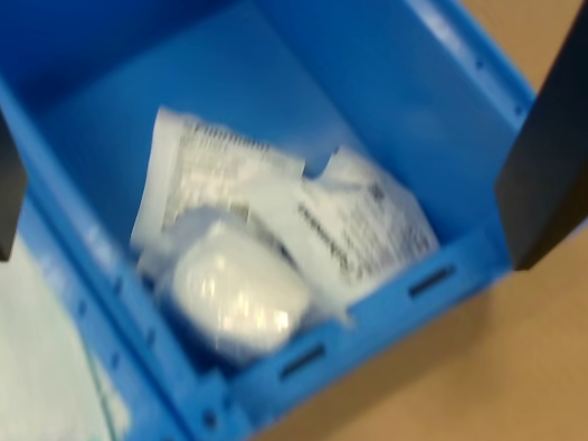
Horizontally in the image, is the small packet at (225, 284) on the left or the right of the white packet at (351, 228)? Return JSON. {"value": "left"}
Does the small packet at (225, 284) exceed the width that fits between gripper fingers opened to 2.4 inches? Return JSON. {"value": false}
